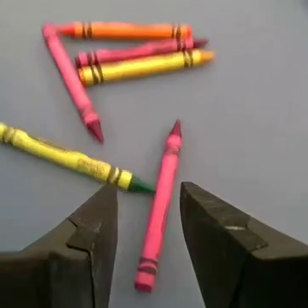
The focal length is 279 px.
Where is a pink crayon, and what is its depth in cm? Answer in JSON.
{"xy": [158, 206], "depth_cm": 13.8}
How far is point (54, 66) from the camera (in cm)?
17.7
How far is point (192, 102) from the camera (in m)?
0.173
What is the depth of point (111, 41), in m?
0.189
